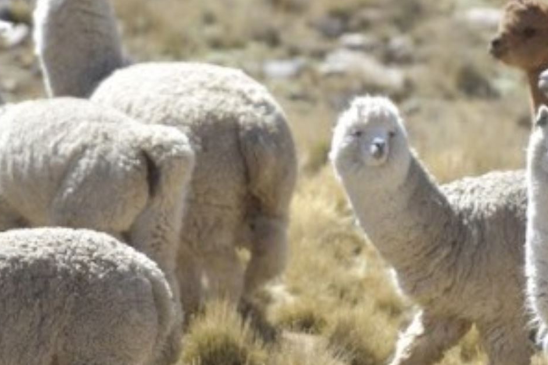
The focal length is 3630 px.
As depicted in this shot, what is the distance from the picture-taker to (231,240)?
2137cm

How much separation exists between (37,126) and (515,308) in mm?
2796

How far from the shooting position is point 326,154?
96.7ft

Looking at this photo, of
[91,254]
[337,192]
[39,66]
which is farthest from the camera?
[39,66]

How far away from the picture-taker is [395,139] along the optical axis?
60.8 feet

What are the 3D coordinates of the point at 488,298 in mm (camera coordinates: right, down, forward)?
(1106, 597, 18695)

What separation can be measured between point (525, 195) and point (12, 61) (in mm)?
16100

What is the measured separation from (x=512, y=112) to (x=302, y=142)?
4583 mm

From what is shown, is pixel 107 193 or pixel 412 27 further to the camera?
pixel 412 27

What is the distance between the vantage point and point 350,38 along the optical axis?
3870 centimetres

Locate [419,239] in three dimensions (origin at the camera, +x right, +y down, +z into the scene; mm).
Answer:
(753, 295, 18730)

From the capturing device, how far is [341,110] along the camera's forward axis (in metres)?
33.0

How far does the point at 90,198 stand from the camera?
1852 cm

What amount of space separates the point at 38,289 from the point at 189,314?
606 cm

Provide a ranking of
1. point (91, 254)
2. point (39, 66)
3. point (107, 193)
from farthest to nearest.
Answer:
point (39, 66) > point (107, 193) > point (91, 254)

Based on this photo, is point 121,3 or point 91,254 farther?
point 121,3

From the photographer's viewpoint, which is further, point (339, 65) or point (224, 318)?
point (339, 65)

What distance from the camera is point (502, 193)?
18950mm

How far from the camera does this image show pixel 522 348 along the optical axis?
738 inches

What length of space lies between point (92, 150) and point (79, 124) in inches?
16.8

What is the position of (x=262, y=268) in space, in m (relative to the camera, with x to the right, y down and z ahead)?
(-0.07, 0.51, 21.65)

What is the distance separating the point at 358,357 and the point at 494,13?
2072 cm

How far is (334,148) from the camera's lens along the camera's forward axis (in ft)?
61.6
